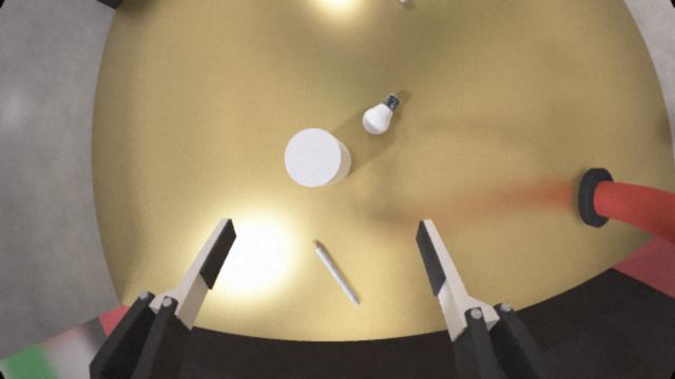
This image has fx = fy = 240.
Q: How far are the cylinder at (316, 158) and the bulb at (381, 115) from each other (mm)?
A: 88 mm
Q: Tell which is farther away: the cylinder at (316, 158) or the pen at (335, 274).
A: the pen
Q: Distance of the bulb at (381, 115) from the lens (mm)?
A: 246 mm
